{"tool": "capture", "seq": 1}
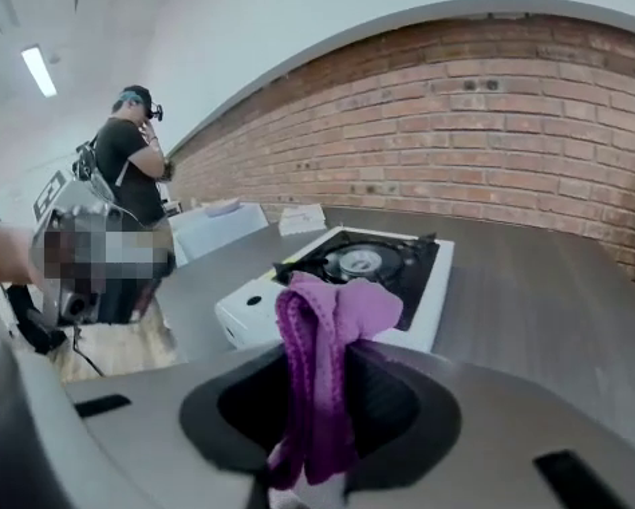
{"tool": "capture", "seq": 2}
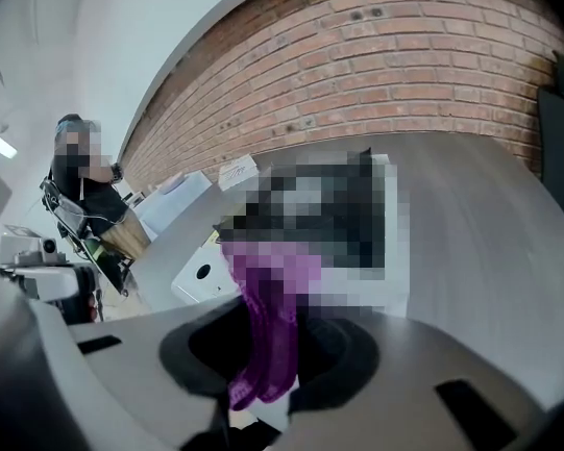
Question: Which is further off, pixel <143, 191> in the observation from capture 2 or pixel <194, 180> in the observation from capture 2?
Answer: pixel <143, 191> in the observation from capture 2

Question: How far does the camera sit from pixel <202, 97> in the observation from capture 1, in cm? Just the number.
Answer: 109.5

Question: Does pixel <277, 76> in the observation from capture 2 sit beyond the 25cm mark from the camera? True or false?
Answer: true

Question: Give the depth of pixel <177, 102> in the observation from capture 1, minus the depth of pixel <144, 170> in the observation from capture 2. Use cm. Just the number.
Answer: -27.7

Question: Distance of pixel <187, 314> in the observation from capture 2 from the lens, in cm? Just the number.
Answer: 22.4

